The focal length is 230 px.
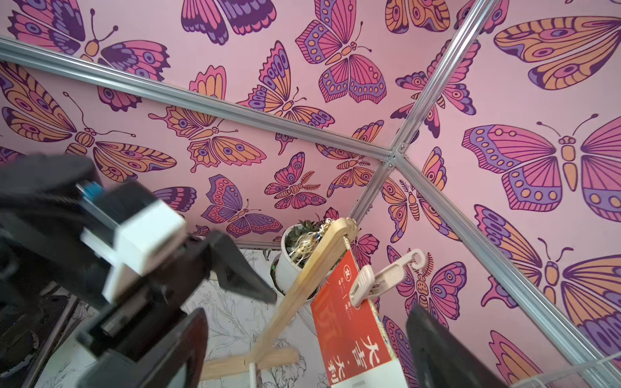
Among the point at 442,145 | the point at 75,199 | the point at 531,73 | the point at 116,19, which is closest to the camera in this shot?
the point at 75,199

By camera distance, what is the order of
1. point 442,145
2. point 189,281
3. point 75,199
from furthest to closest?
1. point 442,145
2. point 189,281
3. point 75,199

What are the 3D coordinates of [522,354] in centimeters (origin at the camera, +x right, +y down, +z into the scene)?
(36.0, 25.4, 39.3)

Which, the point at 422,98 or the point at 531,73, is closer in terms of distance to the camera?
the point at 531,73

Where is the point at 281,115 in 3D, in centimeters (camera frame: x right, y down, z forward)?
(-7.4, -18.3, 56.2)

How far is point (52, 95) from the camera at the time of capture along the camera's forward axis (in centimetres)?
43.5

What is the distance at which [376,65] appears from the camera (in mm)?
546

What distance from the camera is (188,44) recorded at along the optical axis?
43.9 cm

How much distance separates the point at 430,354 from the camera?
0.082 m

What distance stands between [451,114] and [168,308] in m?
0.657

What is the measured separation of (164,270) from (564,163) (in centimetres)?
57.6

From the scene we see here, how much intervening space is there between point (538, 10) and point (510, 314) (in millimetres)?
530

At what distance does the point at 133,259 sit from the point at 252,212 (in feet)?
1.940

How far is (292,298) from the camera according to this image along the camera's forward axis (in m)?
0.305

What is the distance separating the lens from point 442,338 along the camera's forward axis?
0.076 meters

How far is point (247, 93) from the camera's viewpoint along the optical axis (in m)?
0.515

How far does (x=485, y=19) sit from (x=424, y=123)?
233 millimetres

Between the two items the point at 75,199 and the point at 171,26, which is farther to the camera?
the point at 171,26

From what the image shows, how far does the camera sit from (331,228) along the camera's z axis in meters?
0.227

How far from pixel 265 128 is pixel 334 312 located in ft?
1.395

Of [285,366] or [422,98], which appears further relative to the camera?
[422,98]

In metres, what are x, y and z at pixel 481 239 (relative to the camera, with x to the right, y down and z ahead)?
(0.328, 0.082, 0.439)

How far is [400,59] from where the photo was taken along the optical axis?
551 mm
